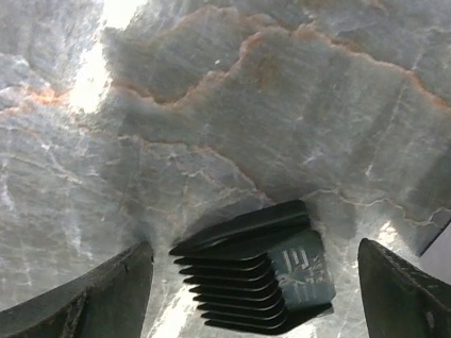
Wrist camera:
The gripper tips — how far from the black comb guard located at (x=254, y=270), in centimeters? 1.2 cm.
